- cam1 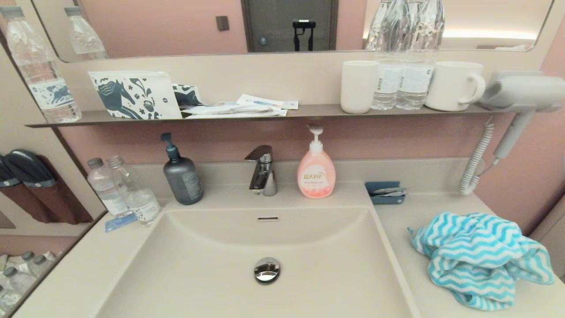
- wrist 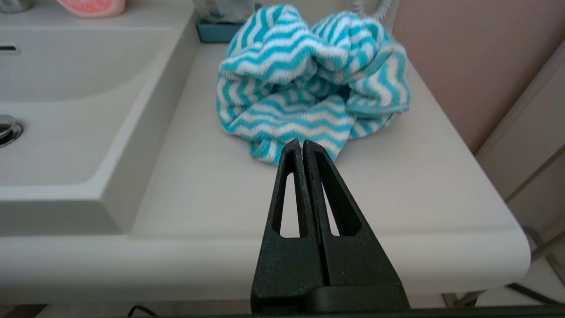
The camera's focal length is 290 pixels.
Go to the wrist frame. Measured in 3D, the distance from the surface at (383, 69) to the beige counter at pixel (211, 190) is 226 mm.
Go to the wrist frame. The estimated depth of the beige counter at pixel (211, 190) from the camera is 313 mm.
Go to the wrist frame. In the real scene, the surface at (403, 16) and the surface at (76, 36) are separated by 557 mm, point to point.
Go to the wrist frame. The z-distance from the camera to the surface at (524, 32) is 545 mm.
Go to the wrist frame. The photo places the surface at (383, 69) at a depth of 297 mm.
